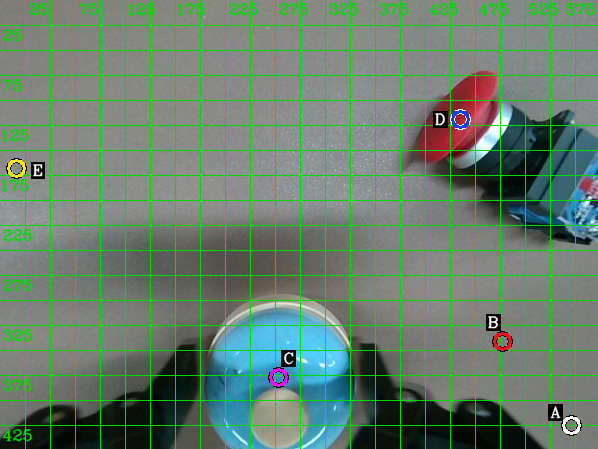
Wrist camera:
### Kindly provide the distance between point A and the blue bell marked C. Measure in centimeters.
14.3

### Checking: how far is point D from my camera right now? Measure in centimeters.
12.5

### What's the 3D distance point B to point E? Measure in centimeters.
22.4

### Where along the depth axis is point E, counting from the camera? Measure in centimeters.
15.1

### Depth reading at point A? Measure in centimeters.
16.4

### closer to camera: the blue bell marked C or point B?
blue bell marked C

